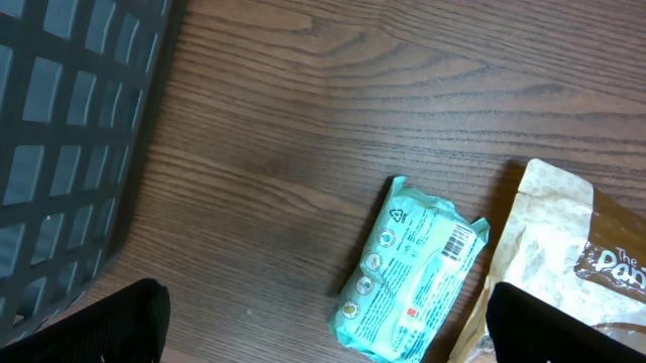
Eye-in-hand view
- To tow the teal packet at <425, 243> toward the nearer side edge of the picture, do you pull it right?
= yes
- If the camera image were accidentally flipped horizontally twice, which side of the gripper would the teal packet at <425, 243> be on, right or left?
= right
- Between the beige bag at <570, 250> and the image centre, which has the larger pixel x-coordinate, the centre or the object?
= the object
